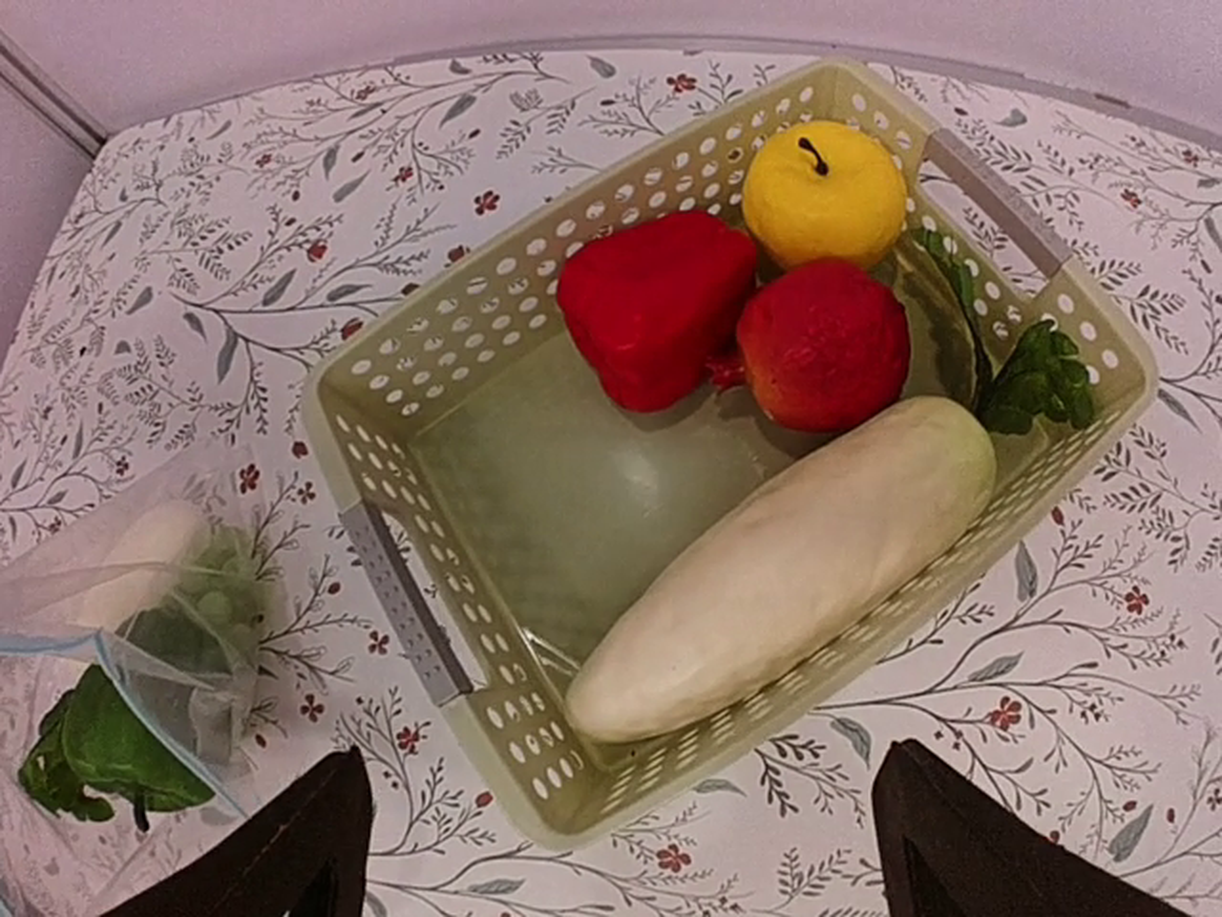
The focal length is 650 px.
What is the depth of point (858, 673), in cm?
18.5
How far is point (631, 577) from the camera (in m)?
0.28
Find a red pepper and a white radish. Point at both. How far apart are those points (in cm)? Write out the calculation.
Red pepper: pixel (652, 297), depth ≈ 24.9 cm
White radish: pixel (860, 514), depth ≈ 21.5 cm
Difference across the image ≈ 10.9 cm
Depth difference = 24.9 − 21.5 = 3.4 cm
Distance = √(difference across the image² + depth difference²) = √(10.9² + 3.4²) = 11.4 cm
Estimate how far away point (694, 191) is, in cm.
28.6
